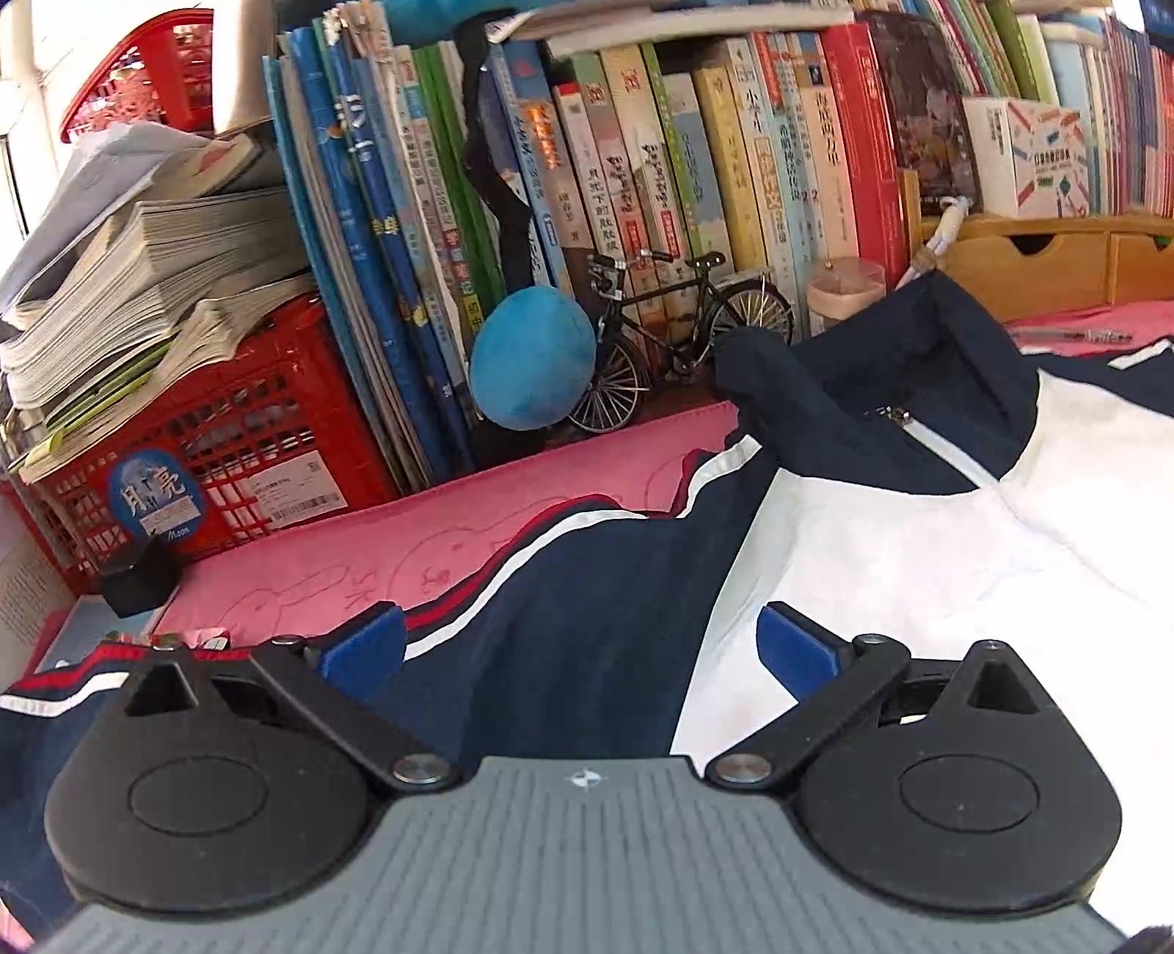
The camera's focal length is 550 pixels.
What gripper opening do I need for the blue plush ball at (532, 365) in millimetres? I'd estimate 64 millimeters.
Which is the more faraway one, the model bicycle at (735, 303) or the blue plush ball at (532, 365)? The model bicycle.
